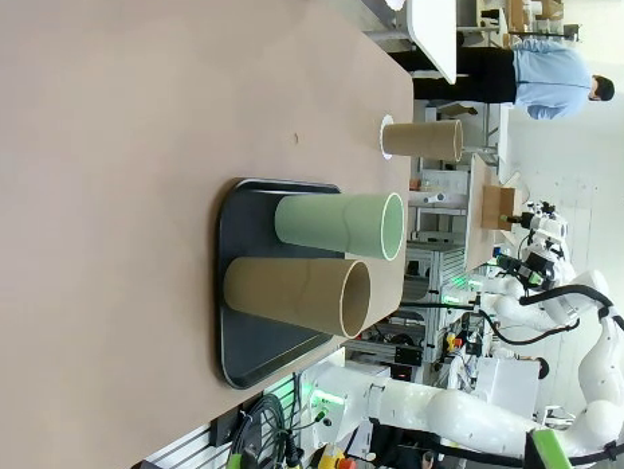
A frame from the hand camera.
The span of the tan cup near (314, 294) from edge to edge is 7.0 cm.
The real-world length of the tan cup near (314, 294) comes to approximately 17.3 cm.
Of the green cup near (362, 225) and the tan cup near (314, 294), the lower depth value goes to the tan cup.
